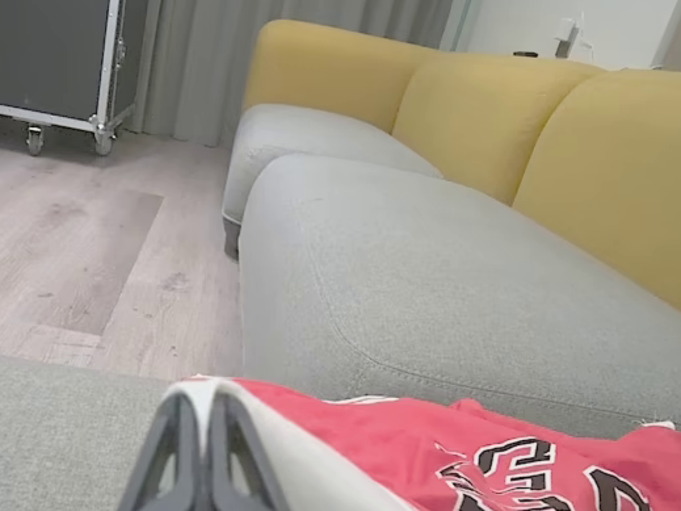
Looking at this photo, what's the depth of pixel (190, 195)? Roughly is fine. -> Roughly 8 feet
How far apart are pixel (293, 32) and pixel (592, 305) in real space, point to point? Roughly is fine. -> Roughly 7 feet
Pixel (293, 32) and pixel (377, 0): which is further from the camera? -> Pixel (377, 0)
